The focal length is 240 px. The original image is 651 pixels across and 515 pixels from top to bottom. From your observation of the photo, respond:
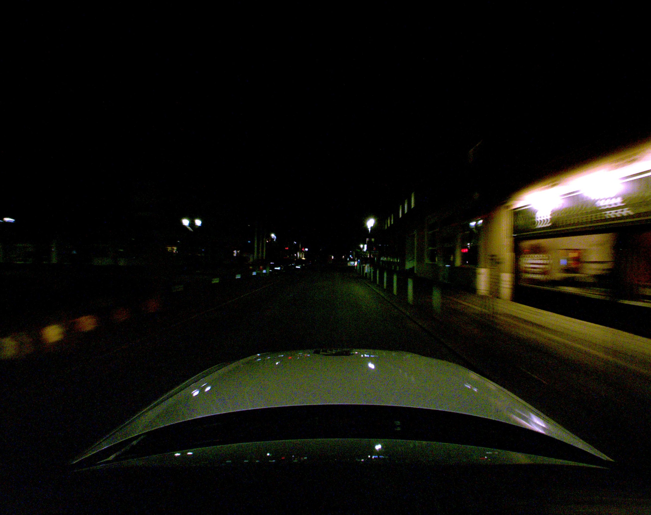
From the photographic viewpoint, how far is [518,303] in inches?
309

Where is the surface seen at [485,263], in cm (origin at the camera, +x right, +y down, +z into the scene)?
(632, 31, 993)

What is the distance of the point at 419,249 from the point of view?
19.3 m

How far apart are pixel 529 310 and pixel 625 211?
3180 mm

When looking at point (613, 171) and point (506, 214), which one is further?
point (506, 214)

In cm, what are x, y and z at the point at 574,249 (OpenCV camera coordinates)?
(800, -21, 798)

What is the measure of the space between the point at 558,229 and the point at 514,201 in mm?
2361

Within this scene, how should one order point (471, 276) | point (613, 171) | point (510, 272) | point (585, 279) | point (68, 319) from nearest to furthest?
point (68, 319) → point (613, 171) → point (585, 279) → point (510, 272) → point (471, 276)

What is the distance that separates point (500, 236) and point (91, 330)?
11.8m

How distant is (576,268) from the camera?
782 cm

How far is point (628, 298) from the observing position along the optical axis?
16.3 ft

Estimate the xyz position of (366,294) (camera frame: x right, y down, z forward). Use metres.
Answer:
(1.54, 1.60, 10.22)

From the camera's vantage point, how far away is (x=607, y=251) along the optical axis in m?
5.22

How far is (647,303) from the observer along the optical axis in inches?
179

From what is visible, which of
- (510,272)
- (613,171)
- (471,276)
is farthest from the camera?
(471,276)

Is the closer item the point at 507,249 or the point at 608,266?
the point at 608,266

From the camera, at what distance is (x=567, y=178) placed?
20.5ft

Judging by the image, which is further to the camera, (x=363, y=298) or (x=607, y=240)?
(x=363, y=298)

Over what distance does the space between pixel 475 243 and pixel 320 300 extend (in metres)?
7.62

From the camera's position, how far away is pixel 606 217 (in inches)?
198

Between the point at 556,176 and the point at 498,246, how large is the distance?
308 centimetres

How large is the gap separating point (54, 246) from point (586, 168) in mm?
42360

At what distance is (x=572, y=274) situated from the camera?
794 cm
